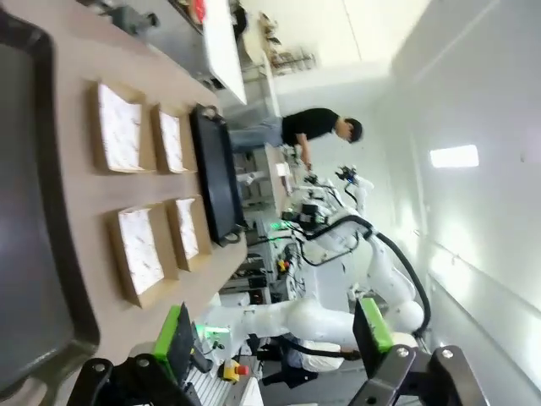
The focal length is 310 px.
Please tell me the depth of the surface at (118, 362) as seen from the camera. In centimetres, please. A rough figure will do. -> 35
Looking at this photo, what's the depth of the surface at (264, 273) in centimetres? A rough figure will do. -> 254
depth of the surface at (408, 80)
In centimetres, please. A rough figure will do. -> 326
